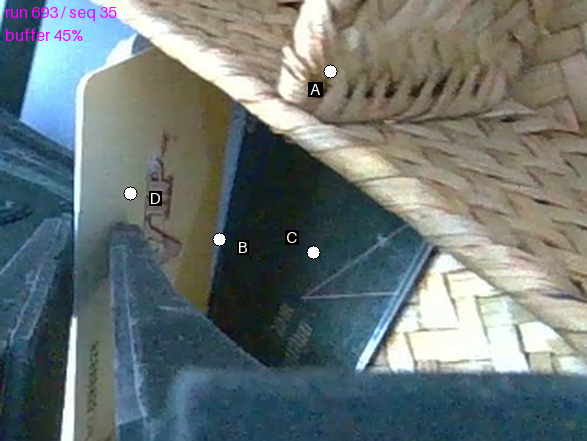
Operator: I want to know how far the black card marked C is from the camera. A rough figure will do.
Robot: 178mm
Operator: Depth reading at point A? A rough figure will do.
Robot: 107mm
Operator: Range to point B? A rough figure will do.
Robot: 182mm
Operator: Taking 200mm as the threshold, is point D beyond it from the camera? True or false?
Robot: false
